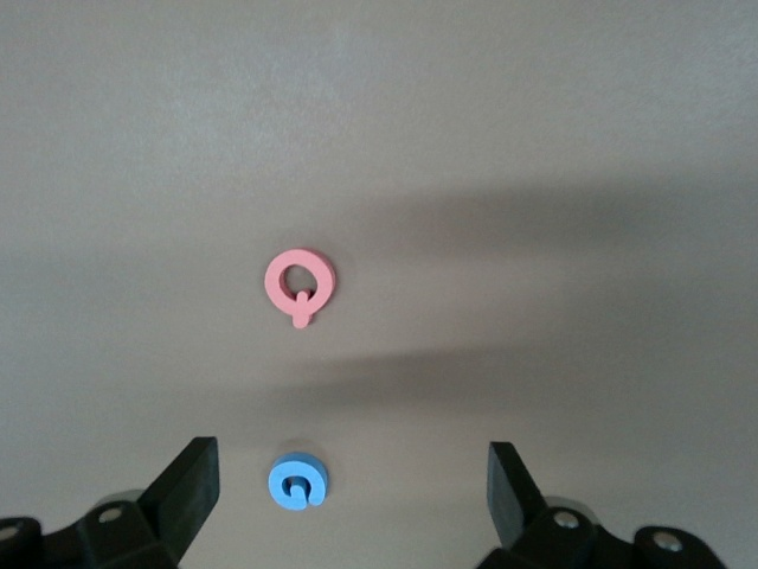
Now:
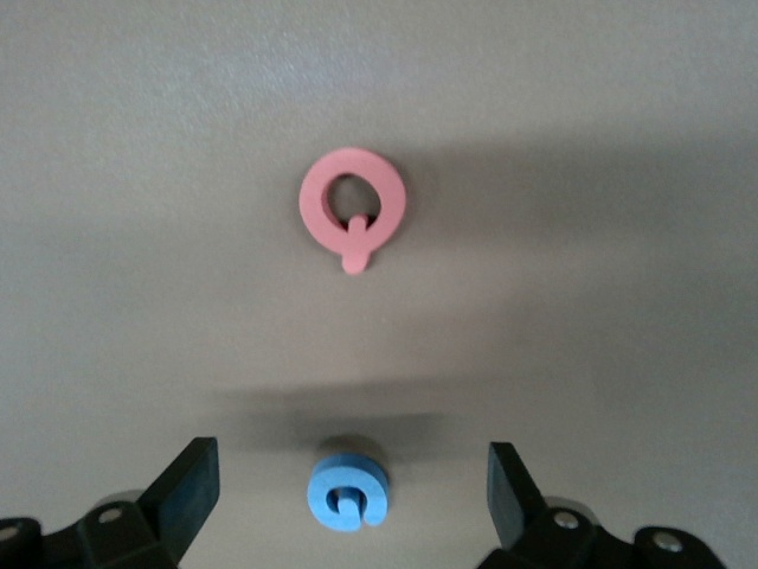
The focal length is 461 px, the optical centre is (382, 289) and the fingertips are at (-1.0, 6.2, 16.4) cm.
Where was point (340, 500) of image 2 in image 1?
[292, 487]
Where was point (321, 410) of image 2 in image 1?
[279, 420]
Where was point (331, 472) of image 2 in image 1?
[285, 465]
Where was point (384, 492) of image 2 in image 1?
[323, 481]
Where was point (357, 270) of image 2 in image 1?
[302, 326]
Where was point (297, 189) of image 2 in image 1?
[264, 271]
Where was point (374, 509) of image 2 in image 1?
[316, 493]
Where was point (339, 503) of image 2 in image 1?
[291, 488]
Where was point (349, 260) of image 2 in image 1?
[297, 319]
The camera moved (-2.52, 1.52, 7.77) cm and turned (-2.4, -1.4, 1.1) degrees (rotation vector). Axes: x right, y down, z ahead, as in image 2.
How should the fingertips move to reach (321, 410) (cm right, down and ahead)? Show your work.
Same point in image 1: (279, 420)
Lens distortion: small
Without the rotation = (279, 420) rotated by (2.4, 1.4, -1.1) degrees = (294, 401)
Parallax in x = 294 - 321 = -27 px
Pixels from centre = 294 - 382 = -88 px
Depth = (focal length * move right - pixels from centre * move ahead) / parallax = (461 * (-2.52) - (-88) * 7.77) / (-27) = (-1161.72 - (-683.76)) / (-27) = -477.96 / (-27) = 17.7 cm
Right of the camera = (x - centre x) * depth / focal length = (321 - 382) * 17.7 / 461 = -2.3 cm
Down from the camera = (y - centre y) * depth / focal length = (410 - 289) * 17.7 / 461 = 4.6 cm
From the fingertips = (right, down, depth) - fingertips = (-2.3, 4.6, 17.7) - (-1.0, 6.2, 16.4) = (-1.3, -1.6, 1.3) cm
Between the fingers? maybe
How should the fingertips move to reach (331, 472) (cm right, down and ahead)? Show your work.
Same point in image 1: (285, 465)
Lens distortion: small
Without the rotation = (285, 465) rotated by (2.4, 1.4, -1.1) degrees = (301, 444)
Parallax in x = 301 - 331 = -30 px
Pixels from centre = 301 - 382 = -81 px
Depth = (focal length * move right - pixels from centre * move ahead) / parallax = (461 * (-2.52) - (-81) * 7.77) / (-30) = (-1161.72 - (-629.37)) / (-30) = -532.35 / (-30) = 17.7 cm
Right of the camera = (x - centre x) * depth / focal length = (331 - 382) * 17.7 / 461 = -2.0 cm
Down from the camera = (y - centre y) * depth / focal length = (472 - 289) * 17.7 / 461 = 7.0 cm
From the fingertips = (right, down, depth) - fingertips = (-2.0, 7.0, 17.7) - (-1.0, 6.2, 16.4) = (-1.0, 0.8, 1.3) cm
Between the fingers? maybe
